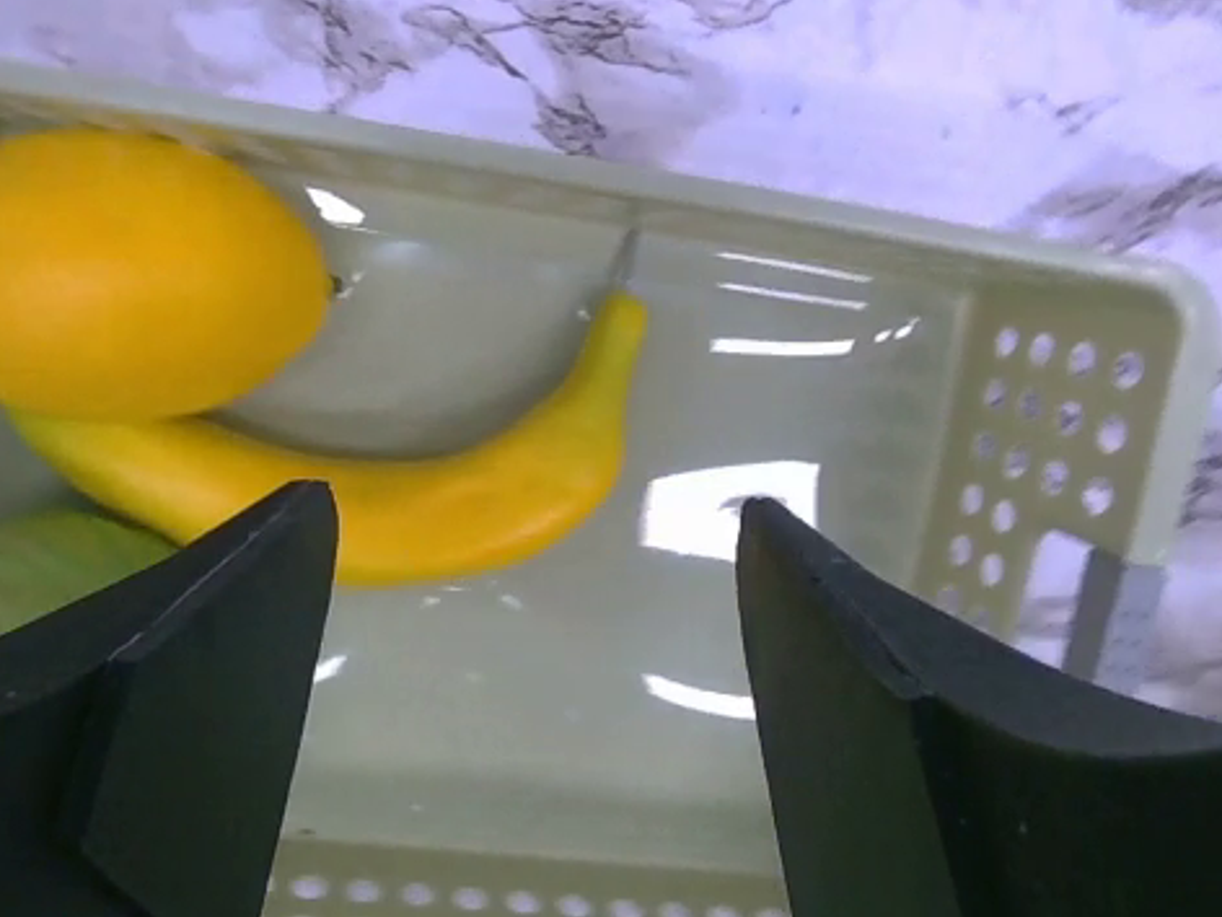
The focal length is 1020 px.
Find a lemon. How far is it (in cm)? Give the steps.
Location: (89, 273)
Opposite edges: (107, 133), (107, 418)
Size in the image = 418 − 133 = 285 px
Physical size ≈ 6.0 cm
Depth = focal length × physical size / size in the image = 1020 × 6.0 / 285 = 21.5 cm
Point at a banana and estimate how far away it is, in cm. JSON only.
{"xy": [488, 506], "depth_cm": 25.2}
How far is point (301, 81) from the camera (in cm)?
26.4
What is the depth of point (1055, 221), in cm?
29.3
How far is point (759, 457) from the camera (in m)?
0.292
